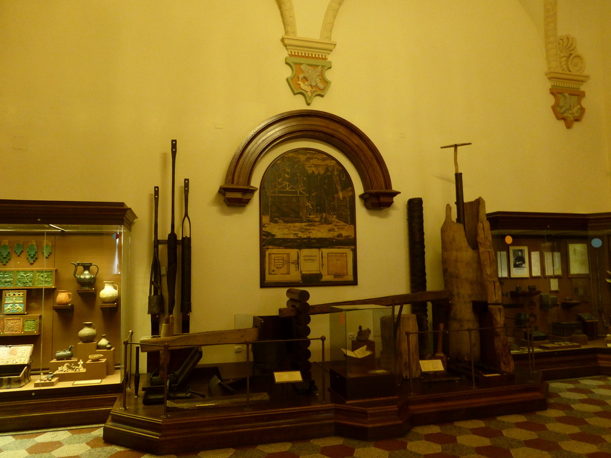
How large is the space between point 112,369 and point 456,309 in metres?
4.46

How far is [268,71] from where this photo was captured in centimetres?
673

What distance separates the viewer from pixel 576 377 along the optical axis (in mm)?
6805

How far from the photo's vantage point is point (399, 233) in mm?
7004

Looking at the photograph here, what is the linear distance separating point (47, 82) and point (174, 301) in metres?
3.39

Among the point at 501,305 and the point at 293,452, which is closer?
the point at 293,452

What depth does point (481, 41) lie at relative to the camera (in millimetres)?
7804

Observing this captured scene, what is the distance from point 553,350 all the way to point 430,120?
4.09 meters

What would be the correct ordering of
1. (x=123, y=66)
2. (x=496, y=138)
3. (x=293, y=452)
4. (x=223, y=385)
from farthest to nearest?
(x=496, y=138) > (x=123, y=66) > (x=223, y=385) > (x=293, y=452)

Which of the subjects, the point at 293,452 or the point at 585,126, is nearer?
the point at 293,452

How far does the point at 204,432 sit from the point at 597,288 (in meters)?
6.64

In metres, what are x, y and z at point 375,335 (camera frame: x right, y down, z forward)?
(0.73, 1.12, 4.65)

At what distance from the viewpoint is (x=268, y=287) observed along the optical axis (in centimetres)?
636

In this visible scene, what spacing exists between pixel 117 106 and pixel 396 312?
4.97m

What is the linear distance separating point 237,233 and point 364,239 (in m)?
1.94

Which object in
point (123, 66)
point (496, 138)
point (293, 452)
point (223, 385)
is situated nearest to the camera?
point (293, 452)

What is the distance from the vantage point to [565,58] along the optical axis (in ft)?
26.6

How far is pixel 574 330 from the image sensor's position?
726 centimetres

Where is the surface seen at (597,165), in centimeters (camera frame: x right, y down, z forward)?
(538, -117, 820)

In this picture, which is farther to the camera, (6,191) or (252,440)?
(6,191)

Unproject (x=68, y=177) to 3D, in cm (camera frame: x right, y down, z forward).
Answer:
(-314, -68, 591)

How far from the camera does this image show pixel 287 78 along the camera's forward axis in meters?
6.76

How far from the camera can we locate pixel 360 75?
23.3 ft
